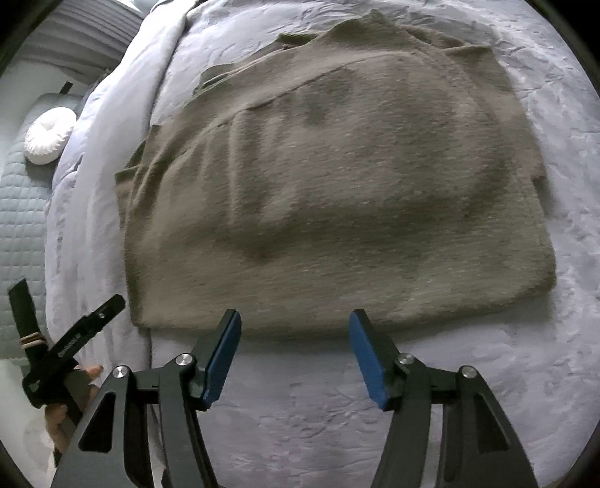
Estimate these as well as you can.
### What depth does the camera see pixel (164,138) at?
1) 343 mm 2) 230 mm
2

### What's the range from the camera to pixel (390,227)?
1) 124 mm 2) 372 mm 3) 215 mm
1

### Pixel (126,306) is how far from the camera?
1) 237 mm 2) 165 mm
1

### For pixel (280,243) and pixel (397,232), how much farther from the camera is the first?
1) 41 mm 2) 69 mm 3) 115 mm 4) 25 mm
4

### Work out how far pixel (340,353) is from the camera's viewpoint.
1) 140 mm 2) 208 mm
1

### distance camera pixel (152,164)
1) 231 mm 2) 153 mm
1

### distance from pixel (390,227) to pixel (280,243)?
1) 70 mm 2) 126 mm
1

### What's the length of the vector from pixel (340,353) to pixel (164,138)?
1) 444 mm 2) 208 mm 3) 649 mm 4) 304 mm
4

